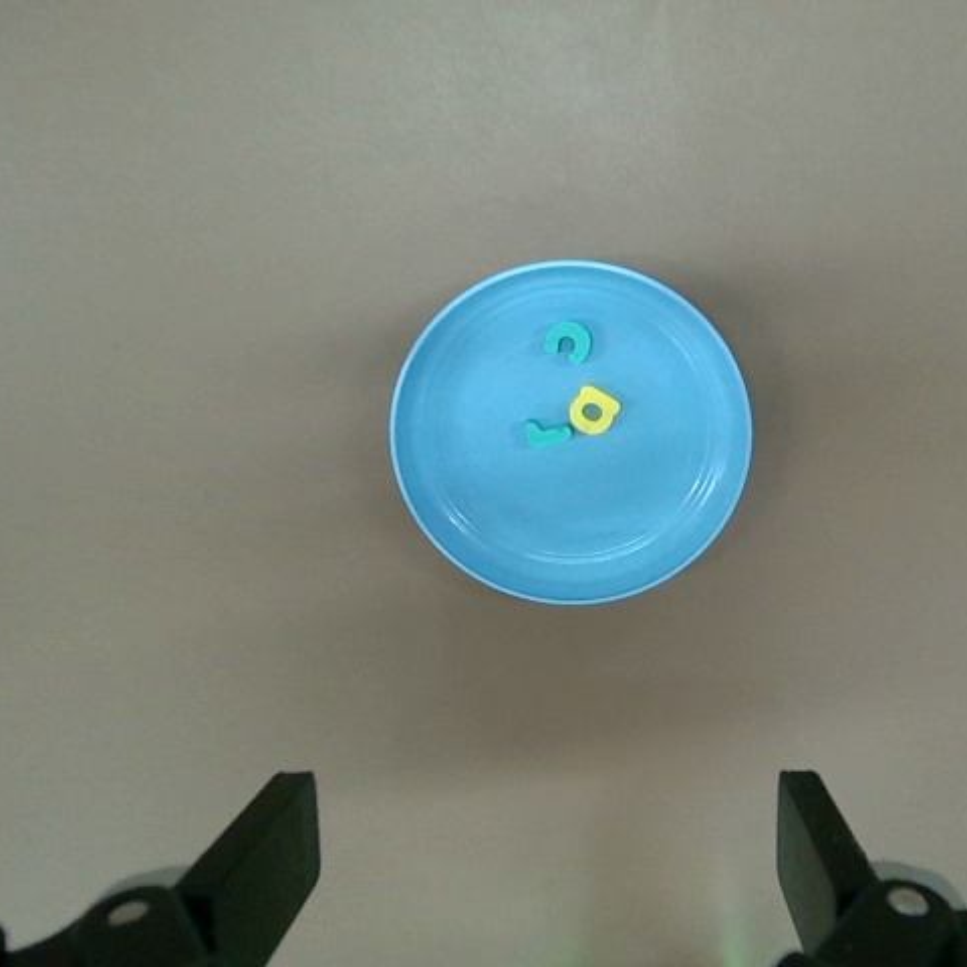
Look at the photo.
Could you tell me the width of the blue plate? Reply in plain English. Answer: Looks like 196 millimetres.
